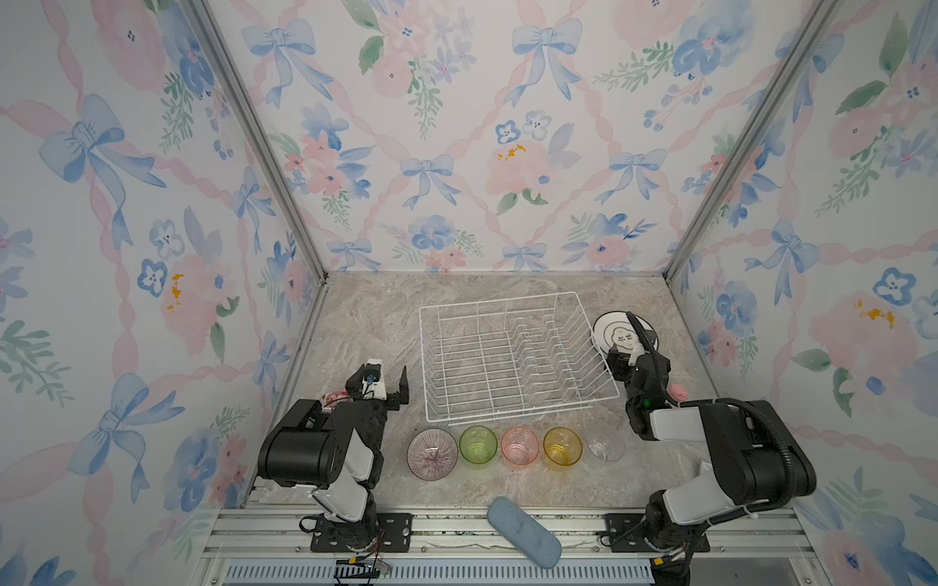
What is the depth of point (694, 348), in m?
1.10
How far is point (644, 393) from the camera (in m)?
0.74
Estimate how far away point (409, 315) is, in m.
1.12
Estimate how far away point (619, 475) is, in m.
0.83
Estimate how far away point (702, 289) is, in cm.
109.7
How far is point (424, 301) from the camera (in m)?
1.16
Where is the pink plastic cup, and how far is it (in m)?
(520, 446), 0.863 m
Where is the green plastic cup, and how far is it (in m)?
(479, 444), 0.863 m
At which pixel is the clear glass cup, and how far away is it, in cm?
(602, 447), 86.6 cm
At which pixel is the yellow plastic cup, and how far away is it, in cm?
(563, 446), 85.8 cm
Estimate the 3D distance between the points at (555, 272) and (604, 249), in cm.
17.6
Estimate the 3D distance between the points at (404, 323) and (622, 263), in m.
0.76
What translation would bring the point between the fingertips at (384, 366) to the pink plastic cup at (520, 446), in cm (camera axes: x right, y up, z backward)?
32.7, -18.5, 2.5
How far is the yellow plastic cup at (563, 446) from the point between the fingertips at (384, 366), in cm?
46.6
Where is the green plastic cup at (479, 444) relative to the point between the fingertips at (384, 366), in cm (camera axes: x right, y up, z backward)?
22.9, -18.0, 2.5
